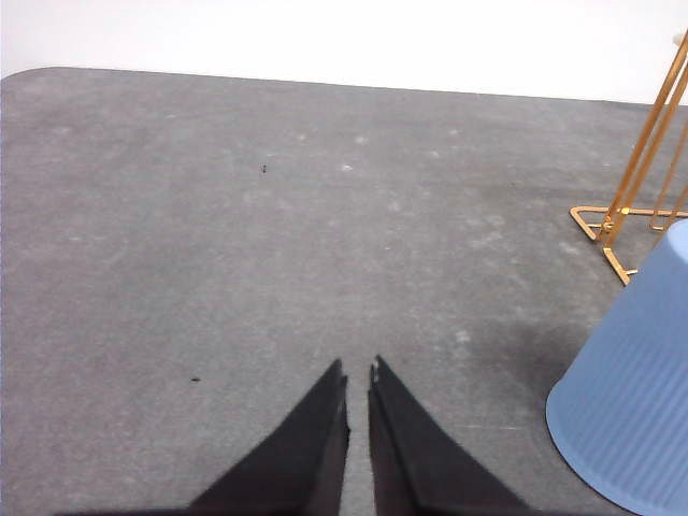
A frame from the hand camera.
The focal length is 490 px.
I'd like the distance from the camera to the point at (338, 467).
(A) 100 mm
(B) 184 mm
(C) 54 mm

A

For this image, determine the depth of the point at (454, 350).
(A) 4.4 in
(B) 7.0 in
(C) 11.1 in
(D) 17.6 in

C

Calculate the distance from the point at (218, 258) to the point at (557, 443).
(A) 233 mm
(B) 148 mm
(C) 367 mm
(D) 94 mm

A

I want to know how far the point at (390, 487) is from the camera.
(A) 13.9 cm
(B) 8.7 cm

B

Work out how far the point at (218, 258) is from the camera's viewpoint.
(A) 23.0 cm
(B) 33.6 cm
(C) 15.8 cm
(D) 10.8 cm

B

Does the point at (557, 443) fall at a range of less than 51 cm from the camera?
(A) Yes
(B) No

A

